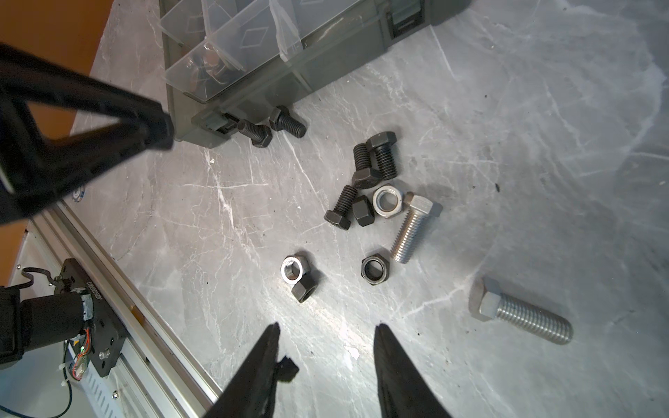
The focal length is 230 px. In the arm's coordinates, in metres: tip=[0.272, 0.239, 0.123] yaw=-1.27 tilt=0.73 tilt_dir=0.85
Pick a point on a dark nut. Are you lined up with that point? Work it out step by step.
Dark nut: at (373, 277)
Going straight down, the gripper lands at: (380, 285)
Gap right in the picture ≈ -0.004 m
Gap up in the picture ≈ 0.007 m
Picture right, in the arm's axes = (cos(yaw), sin(yaw)) = (cos(-1.27), sin(-1.27)) = (0.296, -0.955)
Picture up, in the arm's axes = (-sin(yaw), cos(yaw)) = (0.955, 0.296)
Move = gap right * picture right + gap up * picture up = -0.004 * (0.296, -0.955) + 0.007 * (0.955, 0.296) = (0.006, 0.006) m
Target = tip + move = (0.272, 0.239) + (0.006, 0.006) = (0.278, 0.245) m
Distance to move = sqrt(0.006^2 + 0.006^2) = 0.008 m
Lined up (within 0.02 m)? 0.008 < 0.02, so yes
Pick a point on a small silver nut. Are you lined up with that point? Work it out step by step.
Small silver nut: at (296, 267)
Going straight down, the gripper lands at: (380, 285)
Gap right in the picture ≈ -0.080 m
Gap up in the picture ≈ 0.010 m
Picture right, in the arm's axes = (cos(yaw), sin(yaw)) = (cos(-1.27), sin(-1.27)) = (0.296, -0.955)
Picture up, in the arm's axes = (-sin(yaw), cos(yaw)) = (0.955, 0.296)
Move = gap right * picture right + gap up * picture up = -0.080 * (0.296, -0.955) + 0.010 * (0.955, 0.296) = (-0.014, 0.079) m
Target = tip + move = (0.272, 0.239) + (-0.014, 0.079) = (0.258, 0.318) m
Distance to move = sqrt((-0.014)^2 + 0.079^2) = 0.080 m
Lined up (within 0.02 m)? 0.080 >= 0.02, so no
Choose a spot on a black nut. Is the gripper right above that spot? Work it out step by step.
Black nut: at (363, 211)
Going straight down, the gripper lands at: (380, 285)
Gap right in the picture ≈ -0.007 m
Gap up in the picture ≈ 0.056 m
Picture right, in the arm's axes = (cos(yaw), sin(yaw)) = (cos(-1.27), sin(-1.27)) = (0.296, -0.955)
Picture up, in the arm's axes = (-sin(yaw), cos(yaw)) = (0.955, 0.296)
Move = gap right * picture right + gap up * picture up = -0.007 * (0.296, -0.955) + 0.056 * (0.955, 0.296) = (0.051, 0.023) m
Target = tip + move = (0.272, 0.239) + (0.051, 0.023) = (0.323, 0.262) m
Distance to move = sqrt(0.051^2 + 0.023^2) = 0.056 m
Lined up (within 0.02 m)? 0.056 >= 0.02, so no
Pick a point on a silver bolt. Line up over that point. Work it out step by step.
Silver bolt: at (423, 208)
Going straight down, the gripper lands at: (380, 285)
Gap right in the picture ≈ 0.037 m
Gap up in the picture ≈ 0.055 m
Picture right, in the arm's axes = (cos(yaw), sin(yaw)) = (cos(-1.27), sin(-1.27)) = (0.296, -0.955)
Picture up, in the arm's axes = (-sin(yaw), cos(yaw)) = (0.955, 0.296)
Move = gap right * picture right + gap up * picture up = 0.037 * (0.296, -0.955) + 0.055 * (0.955, 0.296) = (0.063, -0.019) m
Target = tip + move = (0.272, 0.239) + (0.063, -0.019) = (0.335, 0.220) m
Distance to move = sqrt(0.063^2 + (-0.019)^2) = 0.066 m
Lined up before moving (within 0.02 m)? 0.066 >= 0.02, so no
